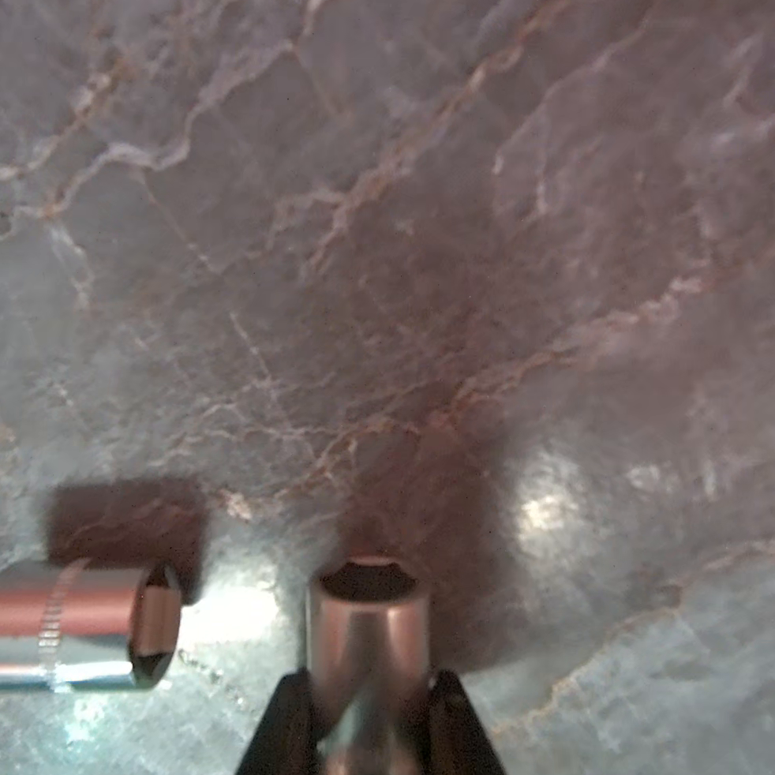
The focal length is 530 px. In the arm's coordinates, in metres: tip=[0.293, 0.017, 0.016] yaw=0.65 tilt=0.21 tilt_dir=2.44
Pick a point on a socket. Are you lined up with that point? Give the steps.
Socket: at (368, 621)
Going straight down, the gripper lands at: (369, 711)
Gap right in the picture ≈ 0.000 m
Gap up in the picture ≈ 0.024 m
Picture right, in the arm's axes = (cos(yaw), sin(yaw)) = (cos(0.65), sin(0.65)) = (0.796, 0.605)
Picture up, in the arm's axes = (-sin(yaw), cos(yaw)) = (-0.605, 0.796)
Move = gap right × picture right + gap up × picture up = 0.000 × (0.796, 0.605) + 0.024 × (-0.605, 0.796) = (-0.015, 0.019) m
New position = tip + move = (0.293, 0.017) + (-0.015, 0.019) = (0.278, 0.036) m
Distance to move = √((-0.015)² + 0.019²) = 0.024 m
Lined up (within 0.02 m)? 0.024 ≥ 0.02, so no
